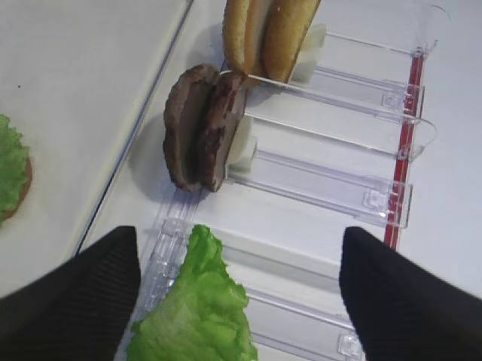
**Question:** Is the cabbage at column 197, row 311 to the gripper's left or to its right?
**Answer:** Left

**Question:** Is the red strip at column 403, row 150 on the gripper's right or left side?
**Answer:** Right

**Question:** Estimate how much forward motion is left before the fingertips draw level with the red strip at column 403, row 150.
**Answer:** ~20 centimeters

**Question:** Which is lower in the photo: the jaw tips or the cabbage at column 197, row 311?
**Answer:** The cabbage at column 197, row 311

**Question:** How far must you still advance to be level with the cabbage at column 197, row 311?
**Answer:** ~6 centimeters

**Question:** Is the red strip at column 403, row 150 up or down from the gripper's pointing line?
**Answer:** Down

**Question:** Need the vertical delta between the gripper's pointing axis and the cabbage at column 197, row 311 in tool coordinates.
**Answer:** 8 centimeters down

